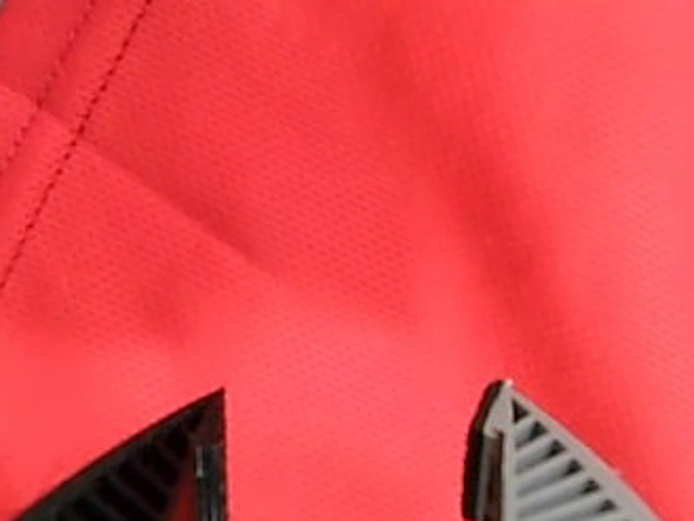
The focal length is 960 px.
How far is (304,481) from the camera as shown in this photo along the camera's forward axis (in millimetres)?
158

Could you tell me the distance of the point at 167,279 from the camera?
0.151 meters

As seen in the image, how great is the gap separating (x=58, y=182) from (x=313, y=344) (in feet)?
0.159

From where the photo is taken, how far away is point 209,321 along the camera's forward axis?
153mm

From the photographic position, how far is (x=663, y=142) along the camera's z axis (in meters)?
0.165

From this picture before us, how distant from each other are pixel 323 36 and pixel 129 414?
6.8 cm

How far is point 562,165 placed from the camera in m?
0.160

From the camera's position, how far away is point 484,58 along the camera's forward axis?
0.509 feet

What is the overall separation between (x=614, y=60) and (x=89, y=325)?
0.095 m

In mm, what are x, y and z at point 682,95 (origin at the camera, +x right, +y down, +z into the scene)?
(55, -27, 166)

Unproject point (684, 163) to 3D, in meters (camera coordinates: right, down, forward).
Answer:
(0.056, -0.016, 0.167)

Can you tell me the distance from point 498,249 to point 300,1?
5.2 cm

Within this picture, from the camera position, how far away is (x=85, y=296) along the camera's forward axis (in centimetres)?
14.7

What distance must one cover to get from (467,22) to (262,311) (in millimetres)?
56

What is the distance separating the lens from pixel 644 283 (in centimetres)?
16.6

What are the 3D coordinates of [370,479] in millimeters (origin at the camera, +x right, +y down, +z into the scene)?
(4, 37, 161)

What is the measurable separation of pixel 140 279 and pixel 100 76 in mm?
32

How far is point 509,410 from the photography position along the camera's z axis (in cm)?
11.3
